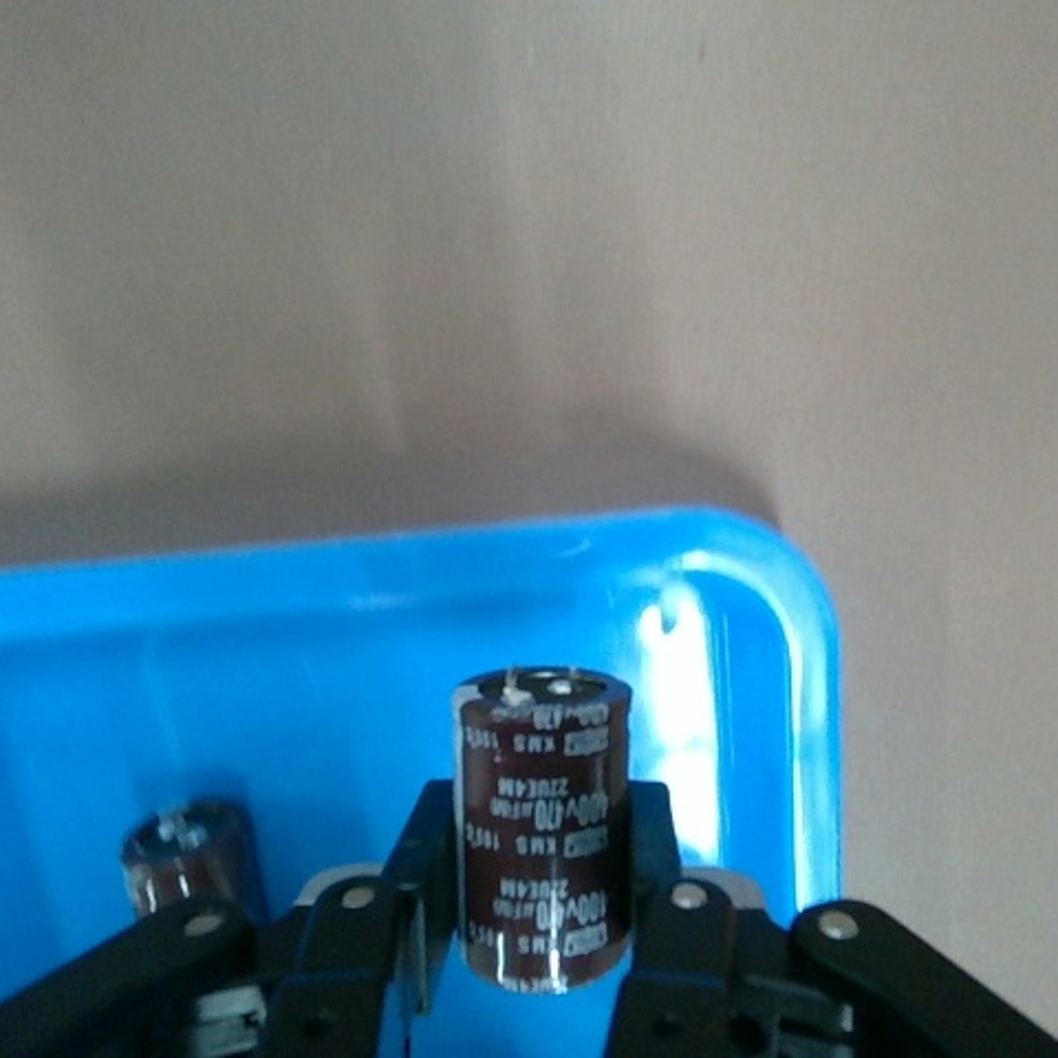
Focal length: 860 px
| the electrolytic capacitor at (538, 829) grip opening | 2.7cm |
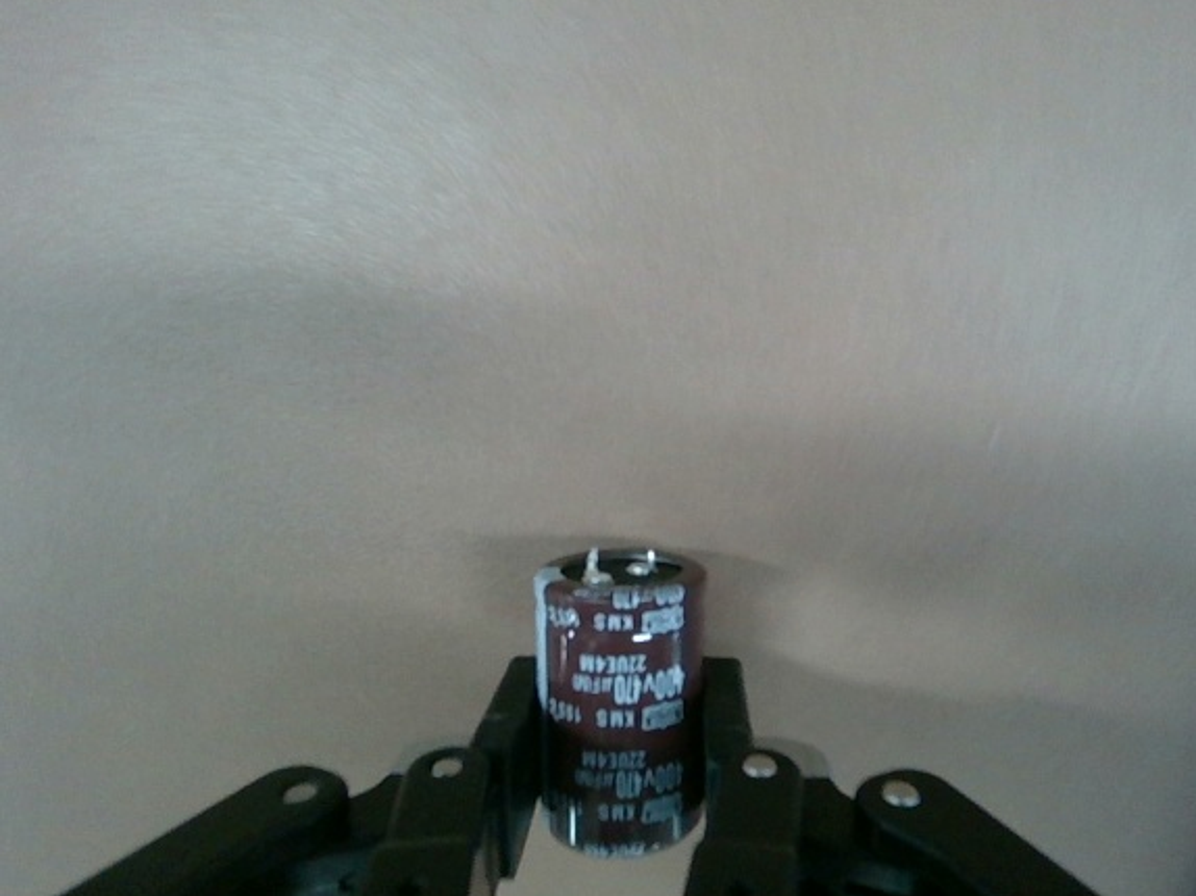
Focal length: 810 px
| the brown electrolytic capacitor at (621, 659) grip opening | 2.8cm |
